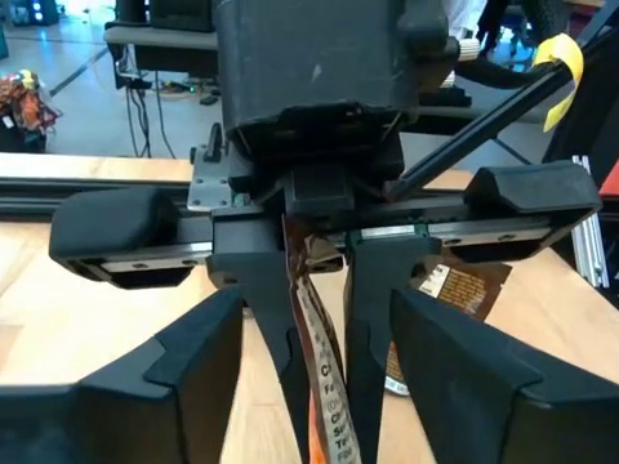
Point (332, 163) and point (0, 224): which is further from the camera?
Point (0, 224).
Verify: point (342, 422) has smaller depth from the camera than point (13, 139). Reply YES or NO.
YES.
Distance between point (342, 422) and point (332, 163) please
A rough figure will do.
3 inches.
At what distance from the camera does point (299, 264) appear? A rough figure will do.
6 inches.
